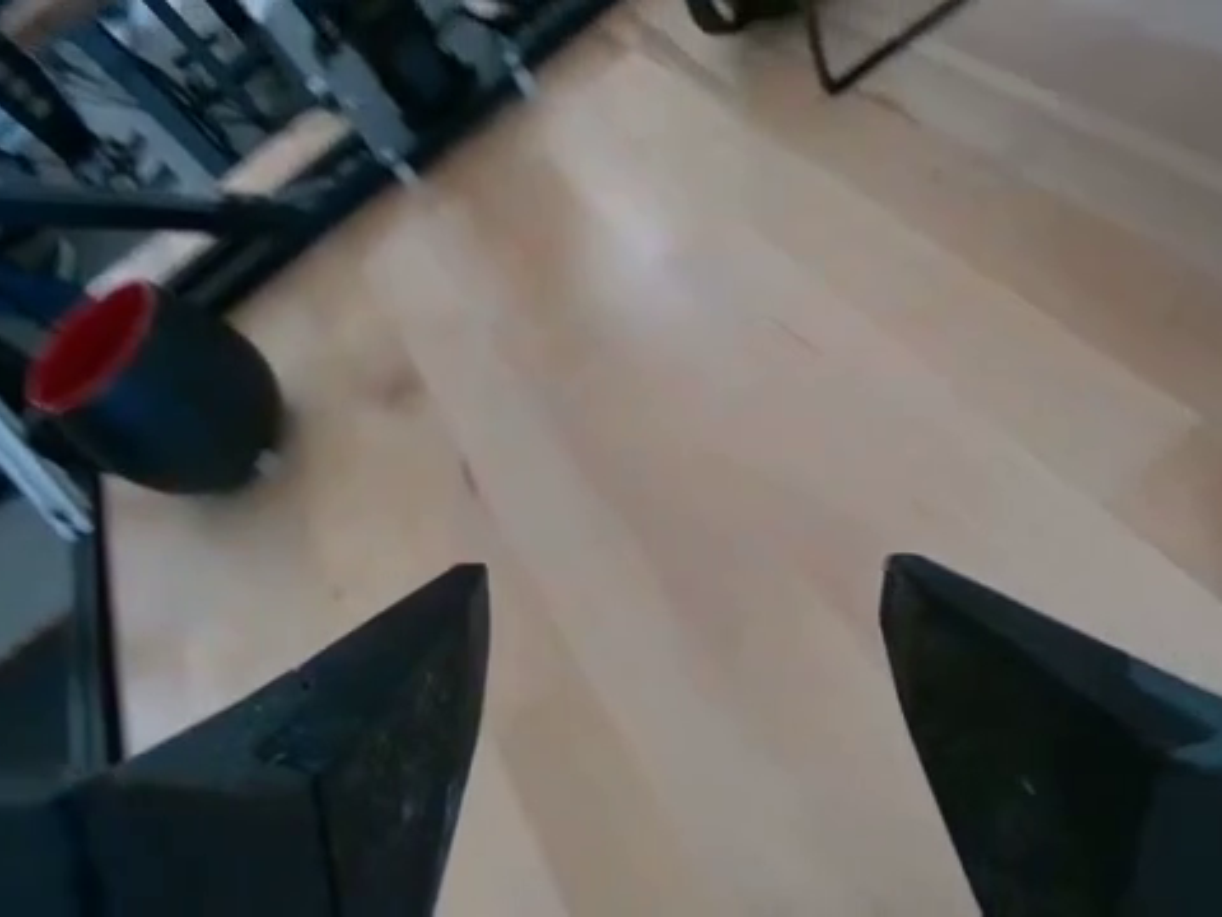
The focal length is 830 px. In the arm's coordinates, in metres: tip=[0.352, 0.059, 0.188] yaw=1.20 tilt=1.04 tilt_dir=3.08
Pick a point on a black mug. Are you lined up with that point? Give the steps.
Black mug: pixel (148, 378)
Spot straight below the gripper: (946, 842)
Gap right in the image ~ -0.322 m
Gap up in the image ~ 0.226 m
Image right, in the arm's axes = (cos(yaw), sin(yaw)) = (cos(1.20), sin(1.20)) = (0.362, 0.932)
Image up, in the arm's axes = (-sin(yaw), cos(yaw)) = (-0.932, 0.362)
Move = gap right * image right + gap up * image up = -0.322 * (0.362, 0.932) + 0.226 * (-0.932, 0.362) = (-0.327, -0.218) m
New position = tip + move = (0.352, 0.059) + (-0.327, -0.218) = (0.025, -0.159) m
Distance to move = sqrt((-0.327)**2 + (-0.218)**2) = 0.393 m
Lined up (within 0.02 m)? 0.393 >= 0.02, so no
